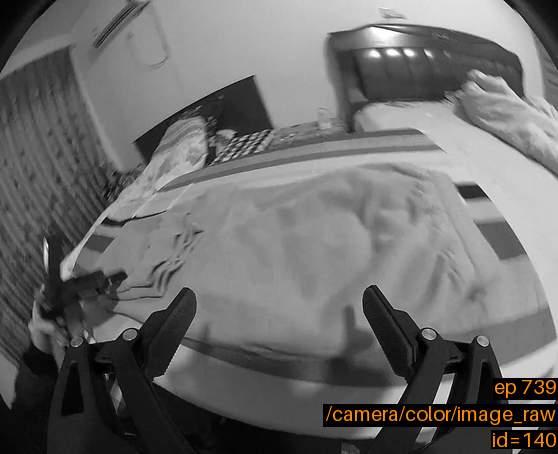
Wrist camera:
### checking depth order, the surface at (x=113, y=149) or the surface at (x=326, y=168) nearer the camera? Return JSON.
{"estimate": "surface at (x=326, y=168)"}

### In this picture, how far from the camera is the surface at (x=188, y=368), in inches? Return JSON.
{"estimate_in": 6.5}

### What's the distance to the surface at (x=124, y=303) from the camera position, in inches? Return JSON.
{"estimate_in": 9.8}

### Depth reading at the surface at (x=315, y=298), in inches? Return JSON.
{"estimate_in": 6.9}

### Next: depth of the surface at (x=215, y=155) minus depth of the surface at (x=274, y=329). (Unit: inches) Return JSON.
{"estimate_in": 47.5}

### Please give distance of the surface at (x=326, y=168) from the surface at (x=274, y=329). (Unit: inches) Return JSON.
{"estimate_in": 12.1}

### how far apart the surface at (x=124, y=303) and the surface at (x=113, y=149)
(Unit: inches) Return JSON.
{"estimate_in": 109.2}

